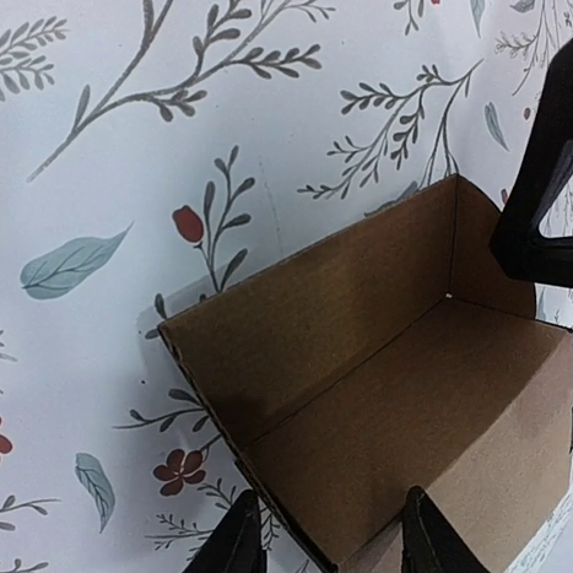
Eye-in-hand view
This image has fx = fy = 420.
- side shift to align with the box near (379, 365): 1.7 cm to the right
- forward gap from the jaw tips along the gripper's pointing direction to the box: 5.4 cm
- the box above/below tool axis (wrist cam): 0.6 cm up
